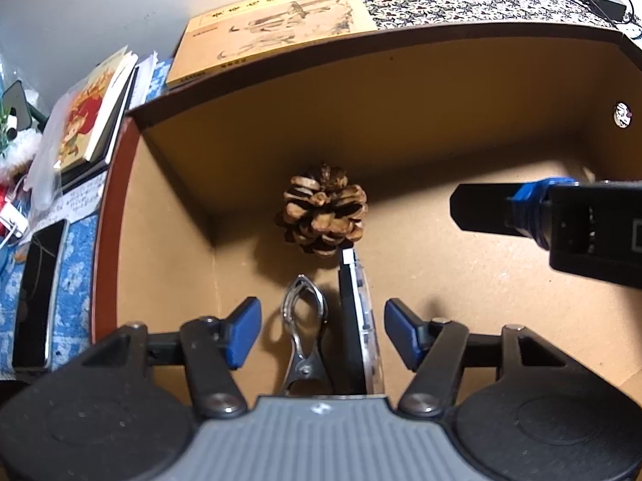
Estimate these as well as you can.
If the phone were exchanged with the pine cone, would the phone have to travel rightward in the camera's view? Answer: Yes
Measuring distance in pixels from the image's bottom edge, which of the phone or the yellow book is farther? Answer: The yellow book
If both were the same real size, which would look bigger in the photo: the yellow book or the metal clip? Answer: The metal clip
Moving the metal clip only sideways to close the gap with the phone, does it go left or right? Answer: Left
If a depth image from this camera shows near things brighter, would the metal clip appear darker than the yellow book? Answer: No
